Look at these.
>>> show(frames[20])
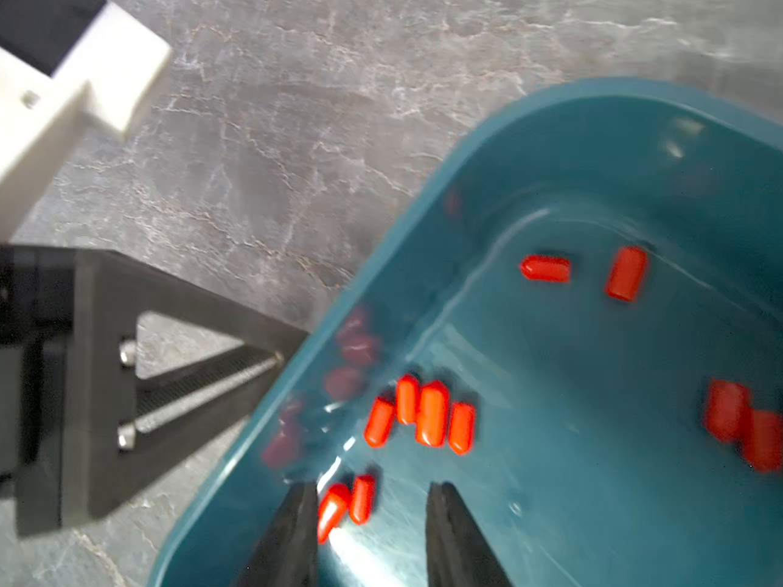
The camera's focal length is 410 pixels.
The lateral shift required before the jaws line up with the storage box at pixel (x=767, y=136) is 9.2 centimeters to the right.
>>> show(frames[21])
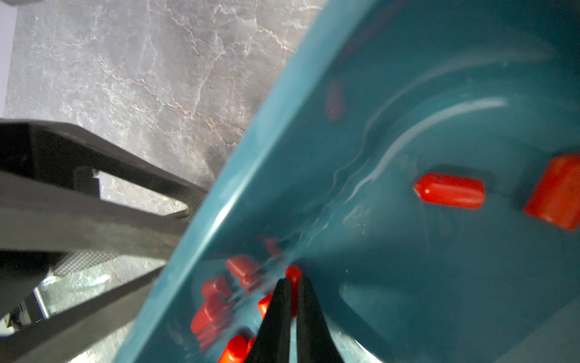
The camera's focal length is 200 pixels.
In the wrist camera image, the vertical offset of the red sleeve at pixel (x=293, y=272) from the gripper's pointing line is 0.8 centimeters up.
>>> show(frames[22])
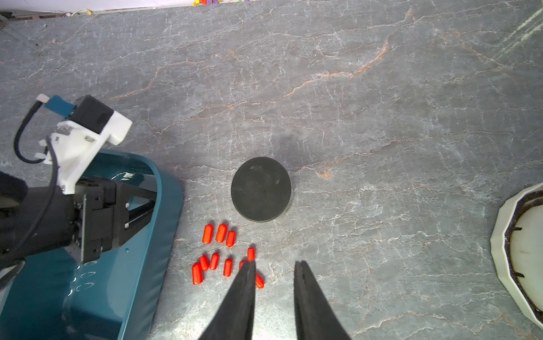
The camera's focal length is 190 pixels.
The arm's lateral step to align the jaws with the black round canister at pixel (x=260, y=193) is 1.5 centimeters to the left.
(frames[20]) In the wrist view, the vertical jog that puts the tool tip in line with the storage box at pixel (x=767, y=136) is 7.3 centimeters up.
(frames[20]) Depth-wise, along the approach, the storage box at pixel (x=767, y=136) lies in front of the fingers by 3.6 centimeters.
